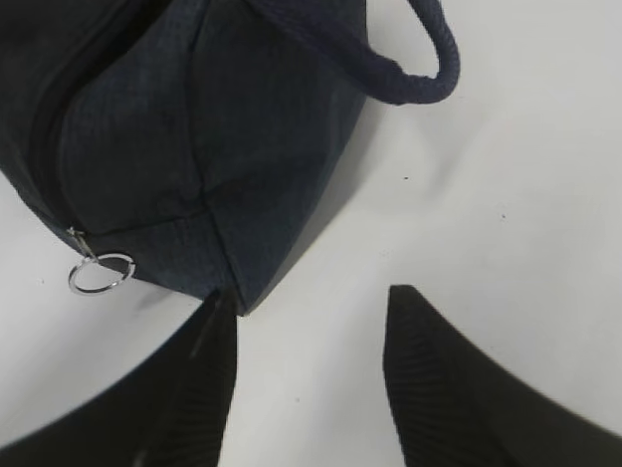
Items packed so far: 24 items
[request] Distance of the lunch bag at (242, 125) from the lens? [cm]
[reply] 19.4cm
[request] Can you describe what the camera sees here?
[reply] A dark navy fabric item with a strap and a metal ring lies on a plain, pale surface. Two dark gripper fingers reach in from the bottom of the view. The rest of the surface is mostly bare.
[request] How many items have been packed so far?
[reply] 24 items
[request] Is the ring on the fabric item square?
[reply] No, it's round.
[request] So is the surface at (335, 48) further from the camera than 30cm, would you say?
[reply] no
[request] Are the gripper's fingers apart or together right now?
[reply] Apart; the gripper is open.
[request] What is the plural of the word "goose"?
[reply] Geese
